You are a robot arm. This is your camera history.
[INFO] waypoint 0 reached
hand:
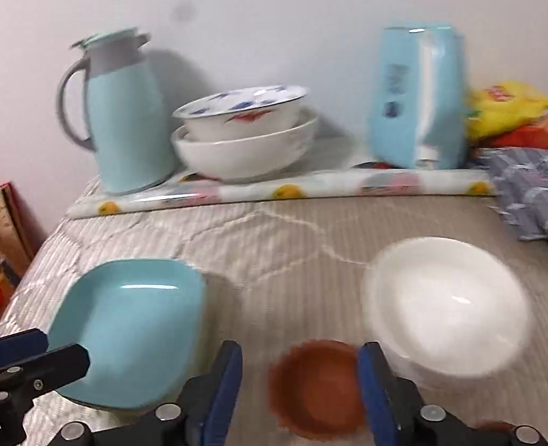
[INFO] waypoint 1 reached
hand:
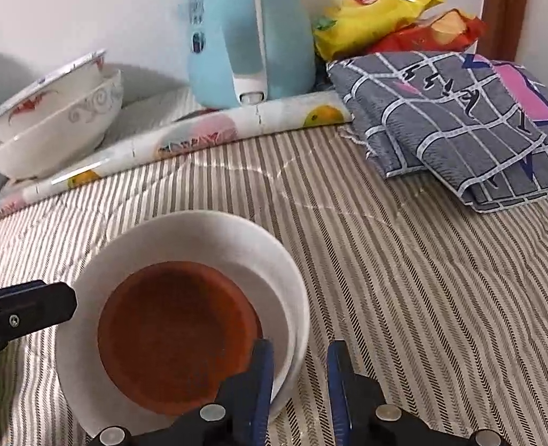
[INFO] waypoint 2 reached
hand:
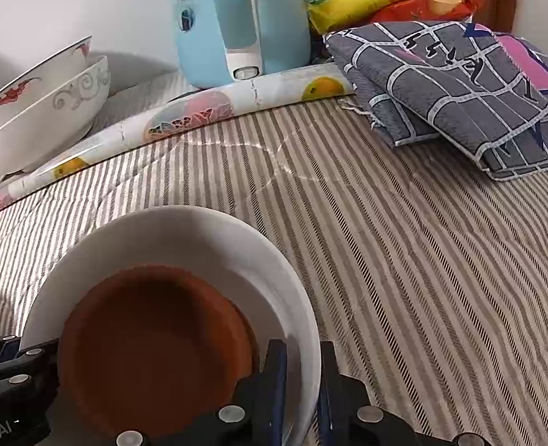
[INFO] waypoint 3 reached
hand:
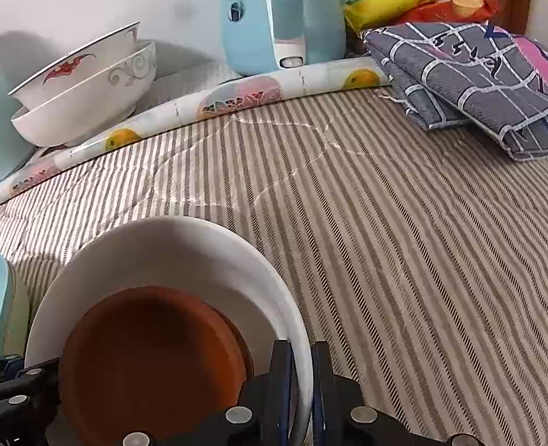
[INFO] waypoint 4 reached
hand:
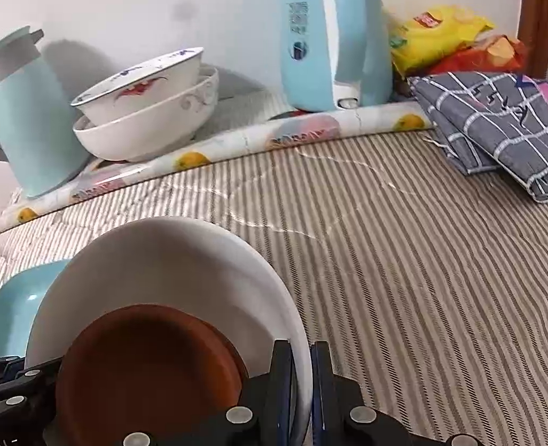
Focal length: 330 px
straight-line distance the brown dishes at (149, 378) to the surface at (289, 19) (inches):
15.2
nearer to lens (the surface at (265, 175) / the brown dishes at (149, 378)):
brown dishes at (149, 378)
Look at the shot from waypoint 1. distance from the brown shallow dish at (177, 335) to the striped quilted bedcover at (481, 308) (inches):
7.0
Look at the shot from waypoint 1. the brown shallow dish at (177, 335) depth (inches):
5.2
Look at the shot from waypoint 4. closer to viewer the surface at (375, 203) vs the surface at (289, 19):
surface at (375, 203)
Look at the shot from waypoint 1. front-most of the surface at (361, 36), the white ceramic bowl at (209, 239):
white ceramic bowl at (209, 239)
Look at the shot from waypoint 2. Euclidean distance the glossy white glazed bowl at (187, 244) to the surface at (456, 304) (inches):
5.5
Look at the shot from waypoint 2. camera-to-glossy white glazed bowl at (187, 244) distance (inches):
5.3
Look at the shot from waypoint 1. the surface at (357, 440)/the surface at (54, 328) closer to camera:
surface at (357, 440)
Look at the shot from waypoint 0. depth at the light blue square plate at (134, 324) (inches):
10.4
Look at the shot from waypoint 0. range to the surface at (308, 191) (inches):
15.3
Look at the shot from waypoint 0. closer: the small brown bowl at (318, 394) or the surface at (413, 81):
small brown bowl at (318, 394)
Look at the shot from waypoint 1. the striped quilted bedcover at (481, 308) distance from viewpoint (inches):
6.8
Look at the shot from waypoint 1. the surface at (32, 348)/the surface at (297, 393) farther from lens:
surface at (32, 348)
